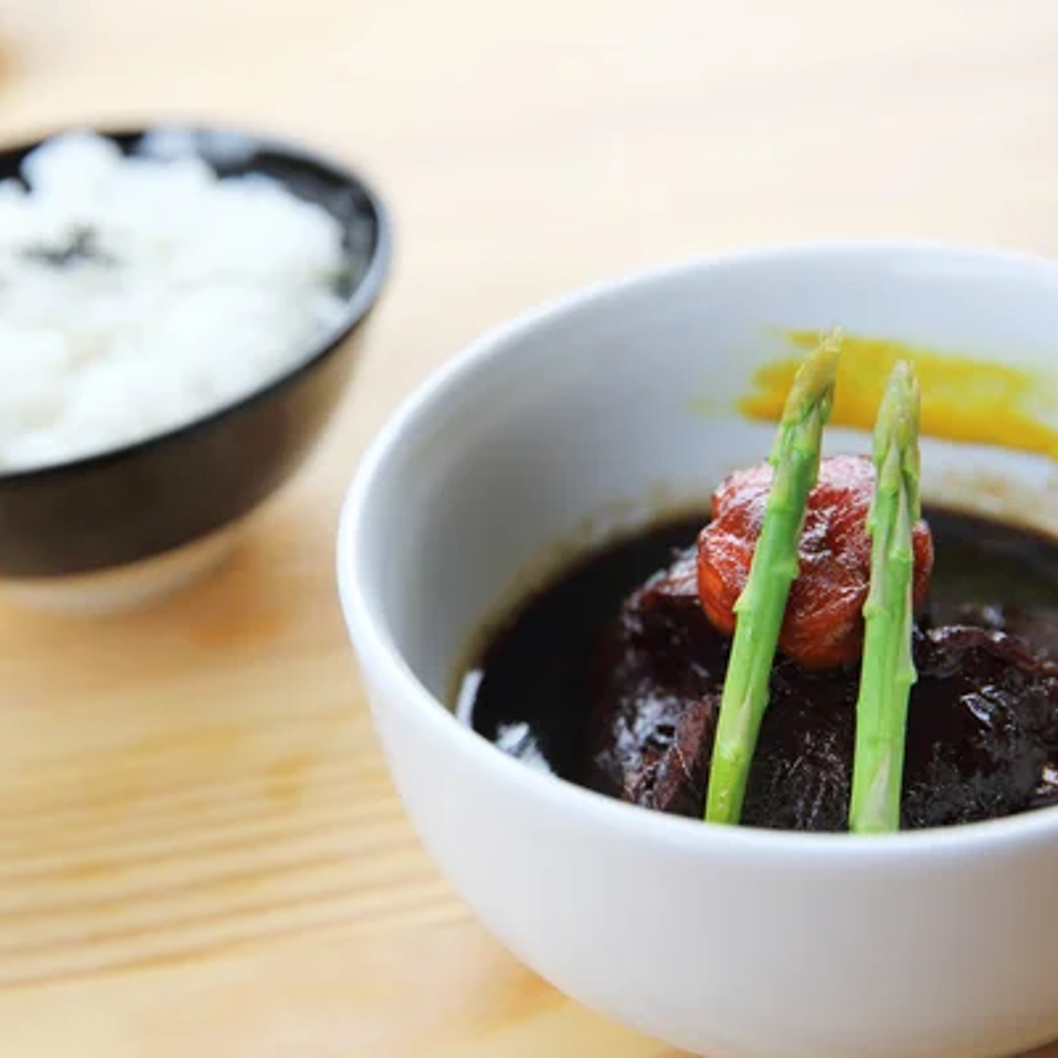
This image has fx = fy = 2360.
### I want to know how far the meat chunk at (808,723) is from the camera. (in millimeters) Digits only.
298

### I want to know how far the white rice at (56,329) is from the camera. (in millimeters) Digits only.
432

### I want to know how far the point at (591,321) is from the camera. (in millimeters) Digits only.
353

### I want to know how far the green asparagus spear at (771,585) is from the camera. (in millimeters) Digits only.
287

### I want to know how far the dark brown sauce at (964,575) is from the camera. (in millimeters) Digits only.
352

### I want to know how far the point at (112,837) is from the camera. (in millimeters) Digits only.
369

